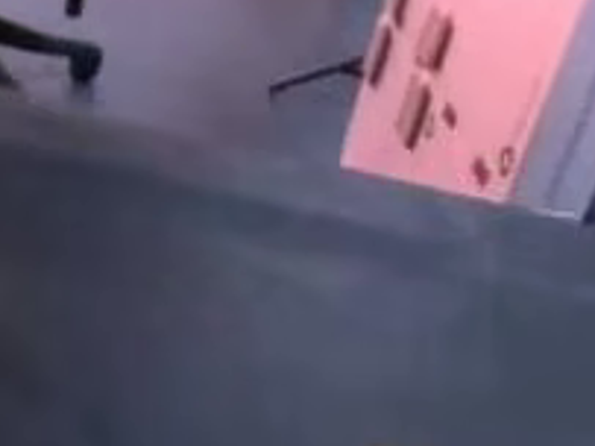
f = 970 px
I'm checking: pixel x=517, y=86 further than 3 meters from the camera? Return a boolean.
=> False
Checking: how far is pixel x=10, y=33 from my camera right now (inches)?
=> 76.8 inches
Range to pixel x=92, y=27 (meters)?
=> 2.414 meters
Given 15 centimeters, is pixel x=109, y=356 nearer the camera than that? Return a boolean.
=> False
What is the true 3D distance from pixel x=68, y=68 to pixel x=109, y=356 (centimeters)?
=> 196.4 centimeters
